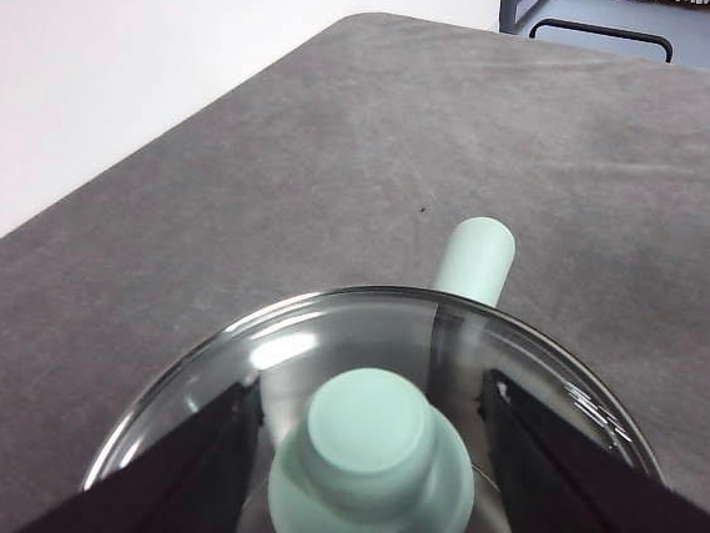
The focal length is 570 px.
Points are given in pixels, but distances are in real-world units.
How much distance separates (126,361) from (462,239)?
0.236 meters

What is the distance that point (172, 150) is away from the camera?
55.1 centimetres

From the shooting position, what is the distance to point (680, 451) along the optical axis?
310 mm

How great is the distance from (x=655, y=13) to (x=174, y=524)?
3243mm

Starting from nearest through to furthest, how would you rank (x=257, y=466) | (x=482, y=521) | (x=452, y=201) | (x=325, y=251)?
(x=482, y=521) → (x=257, y=466) → (x=325, y=251) → (x=452, y=201)

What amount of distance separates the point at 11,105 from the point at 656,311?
497 millimetres

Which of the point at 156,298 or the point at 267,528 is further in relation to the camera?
the point at 156,298

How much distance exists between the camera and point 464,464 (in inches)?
5.39

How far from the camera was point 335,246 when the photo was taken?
0.443 metres

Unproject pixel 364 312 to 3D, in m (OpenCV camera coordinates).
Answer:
(0.004, 0.017, 0.207)

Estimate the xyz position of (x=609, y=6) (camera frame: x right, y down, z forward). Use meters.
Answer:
(1.263, -1.289, 2.765)

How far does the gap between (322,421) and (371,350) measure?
0.080 meters

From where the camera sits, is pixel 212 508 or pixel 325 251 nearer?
pixel 212 508

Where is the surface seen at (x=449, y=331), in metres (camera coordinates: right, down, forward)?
(0.033, 0.023, 0.199)

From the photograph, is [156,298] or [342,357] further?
[156,298]

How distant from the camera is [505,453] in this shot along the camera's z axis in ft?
0.344

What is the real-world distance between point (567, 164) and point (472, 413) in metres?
0.379

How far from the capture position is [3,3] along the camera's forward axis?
413 millimetres

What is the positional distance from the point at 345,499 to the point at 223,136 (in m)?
0.493

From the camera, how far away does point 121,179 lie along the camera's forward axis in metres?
0.520

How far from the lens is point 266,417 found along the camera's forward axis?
7.64 inches

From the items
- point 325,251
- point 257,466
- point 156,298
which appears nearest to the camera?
point 257,466

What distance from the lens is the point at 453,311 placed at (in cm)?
20.1
